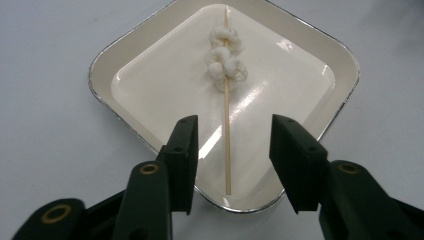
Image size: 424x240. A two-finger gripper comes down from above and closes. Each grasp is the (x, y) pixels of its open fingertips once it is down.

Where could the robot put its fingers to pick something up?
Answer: [[202, 86], [239, 52]]

